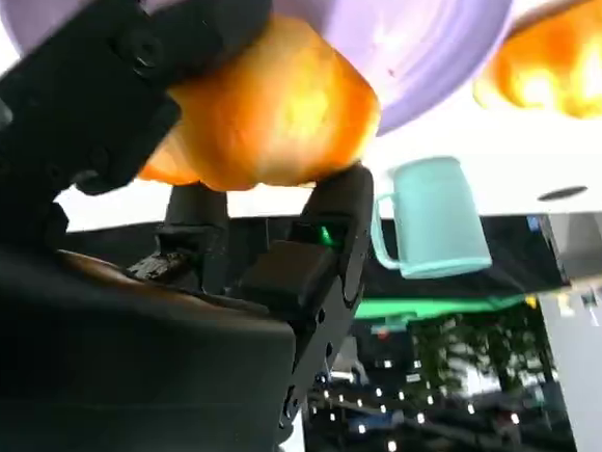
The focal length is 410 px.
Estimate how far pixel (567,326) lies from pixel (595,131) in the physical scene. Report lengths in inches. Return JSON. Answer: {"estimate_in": 80.0}
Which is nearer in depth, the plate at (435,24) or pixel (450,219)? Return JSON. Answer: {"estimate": "plate at (435,24)"}
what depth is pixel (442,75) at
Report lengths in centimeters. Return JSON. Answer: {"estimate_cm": 20.3}
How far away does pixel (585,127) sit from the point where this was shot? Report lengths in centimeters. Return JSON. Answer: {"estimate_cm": 32.5}
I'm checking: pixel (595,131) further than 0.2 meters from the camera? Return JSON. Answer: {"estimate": true}
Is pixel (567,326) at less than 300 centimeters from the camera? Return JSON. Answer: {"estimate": true}
